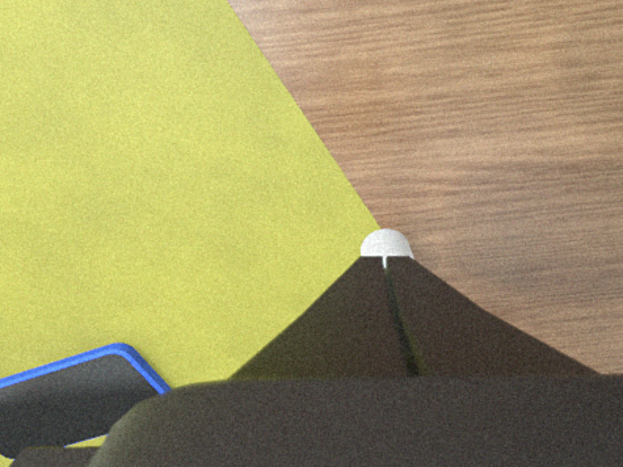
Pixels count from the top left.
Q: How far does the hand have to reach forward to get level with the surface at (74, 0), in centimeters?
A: 7.4 centimeters
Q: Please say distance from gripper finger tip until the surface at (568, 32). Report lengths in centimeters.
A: 13.4 centimeters
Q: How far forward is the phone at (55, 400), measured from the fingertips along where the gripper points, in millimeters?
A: 64 millimeters
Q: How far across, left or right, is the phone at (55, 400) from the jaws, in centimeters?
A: left 20.7 centimeters
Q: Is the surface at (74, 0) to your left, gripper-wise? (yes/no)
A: yes
